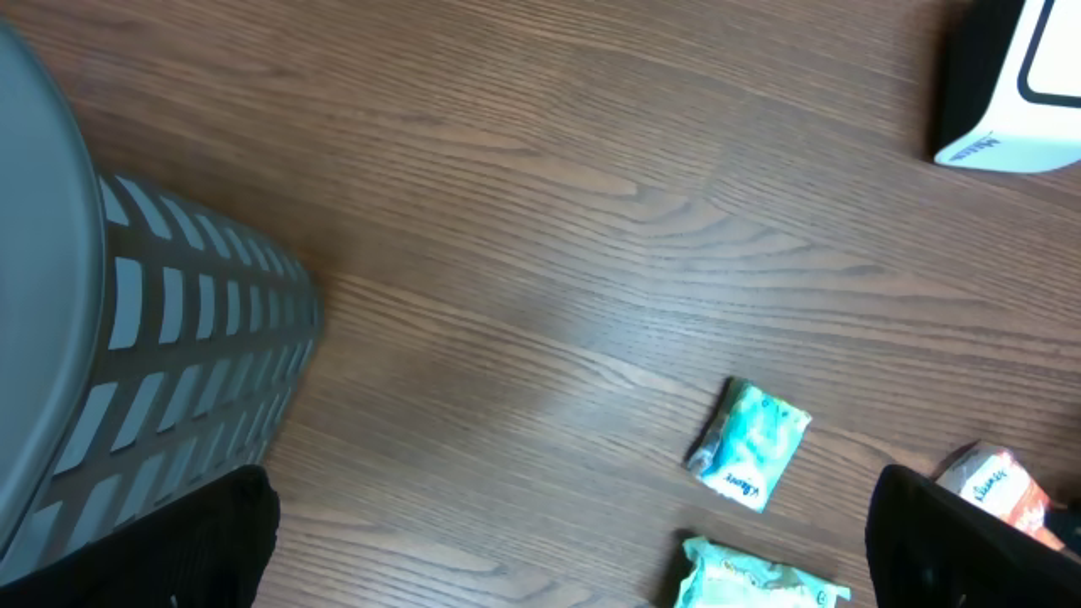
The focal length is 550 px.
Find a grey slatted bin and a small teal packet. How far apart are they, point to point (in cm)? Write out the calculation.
Grey slatted bin: at (162, 309), depth ≈ 17.4 cm
Small teal packet: at (752, 438), depth ≈ 35.4 cm
Difference in the image plane ≈ 27.1 cm
Depth difference = 35.4 - 17.4 = 18.0 cm
Total distance = √(difference in the image plane² + depth difference²) = √(27.1² + 18.0²) = 32.5 cm
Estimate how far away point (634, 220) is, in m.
0.39
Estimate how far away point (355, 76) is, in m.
0.39
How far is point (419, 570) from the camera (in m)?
0.38
